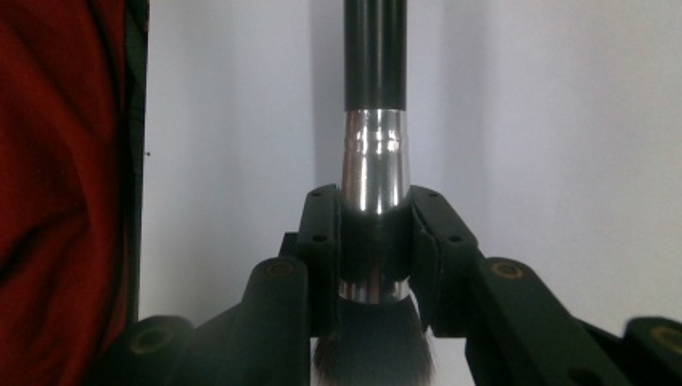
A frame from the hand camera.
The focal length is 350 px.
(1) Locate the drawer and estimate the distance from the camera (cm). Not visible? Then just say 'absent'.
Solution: absent
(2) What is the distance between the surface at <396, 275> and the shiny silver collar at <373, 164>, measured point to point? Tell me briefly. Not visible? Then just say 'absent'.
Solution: That's roughly 2.6cm.
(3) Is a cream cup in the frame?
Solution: No.
